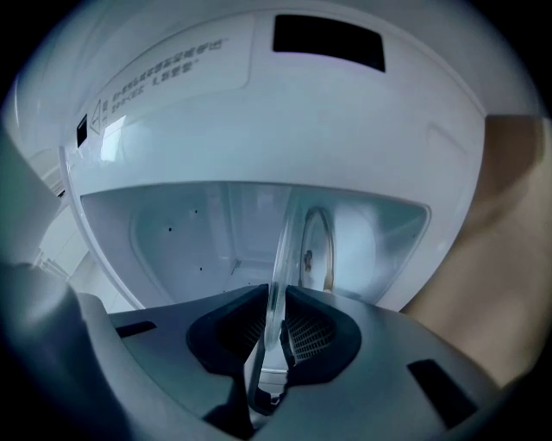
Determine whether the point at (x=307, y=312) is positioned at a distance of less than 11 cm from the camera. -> Yes.
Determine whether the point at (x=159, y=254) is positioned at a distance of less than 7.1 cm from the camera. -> No.
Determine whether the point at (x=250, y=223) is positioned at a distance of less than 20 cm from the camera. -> No.
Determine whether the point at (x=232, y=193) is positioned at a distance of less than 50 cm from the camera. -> Yes.
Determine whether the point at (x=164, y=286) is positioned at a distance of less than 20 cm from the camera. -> Yes.
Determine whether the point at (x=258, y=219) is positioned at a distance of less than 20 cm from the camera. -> No.
